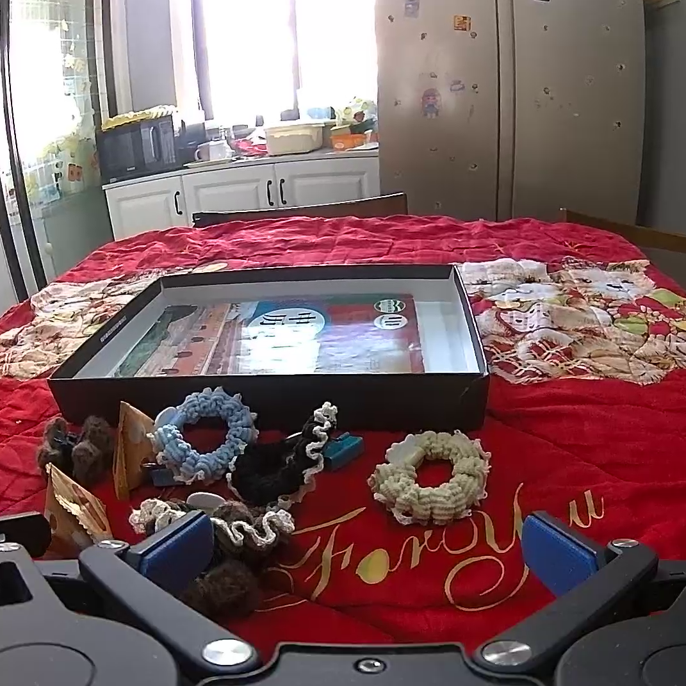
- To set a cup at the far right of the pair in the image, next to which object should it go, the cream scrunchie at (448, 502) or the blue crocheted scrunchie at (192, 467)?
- the cream scrunchie
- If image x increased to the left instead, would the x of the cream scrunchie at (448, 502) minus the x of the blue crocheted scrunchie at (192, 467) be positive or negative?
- negative
